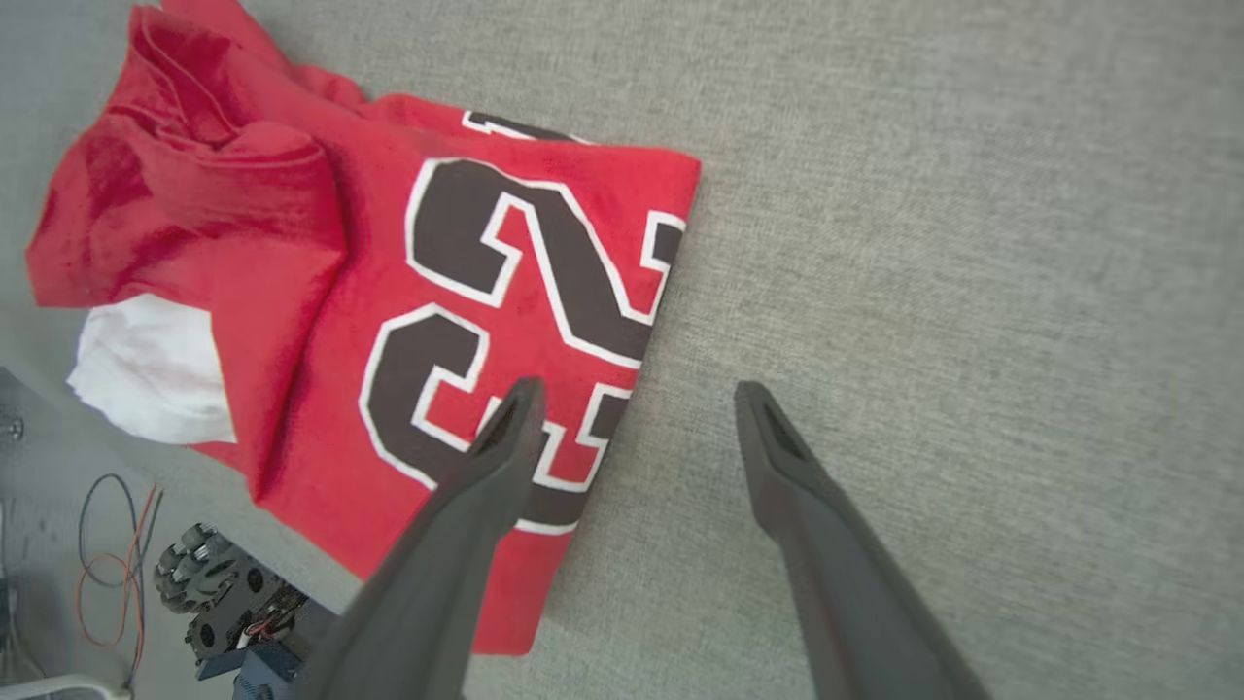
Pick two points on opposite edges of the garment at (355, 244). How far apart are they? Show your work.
Physical size ≈ 13.9 cm
Endpoints: (265, 508), (406, 96)
Apparent size = √((406 − 265)² + (508 − 96)²) = 435 px
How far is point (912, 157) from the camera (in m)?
0.116
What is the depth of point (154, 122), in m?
0.137
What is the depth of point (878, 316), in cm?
11.8
